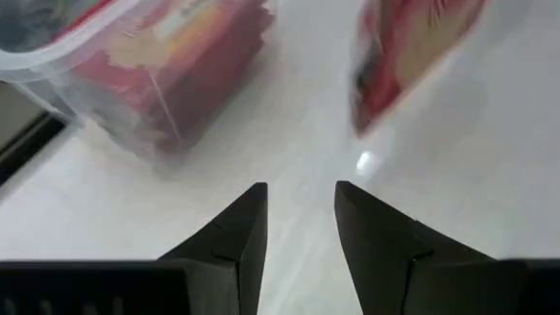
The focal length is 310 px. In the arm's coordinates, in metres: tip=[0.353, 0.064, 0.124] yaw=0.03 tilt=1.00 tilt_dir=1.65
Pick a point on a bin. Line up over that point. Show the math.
Bin: at (138, 76)
Where the gripper would land: (306, 290)
Gap right in the picture ≈ -0.100 m
Gap up in the picture ≈ 0.106 m
Picture right, in the arm's axes = (cos(yaw), sin(yaw)) = (cos(0.03), sin(0.03)) = (1.000, 0.030)
Picture up, in the arm's axes = (-sin(yaw), cos(yaw)) = (-0.030, 1.000)
Move = gap right × picture right + gap up × picture up = -0.100 × (1.000, 0.030) + 0.106 × (-0.030, 1.000) = (-0.103, 0.103) m
Target = tip + move = (0.353, 0.064) + (-0.103, 0.103) = (0.250, 0.167) m
Length of the move = √((-0.103)² + 0.103²) = 0.146 m
Already lined up (within 0.02 m)? 0.146 ≥ 0.02, so no
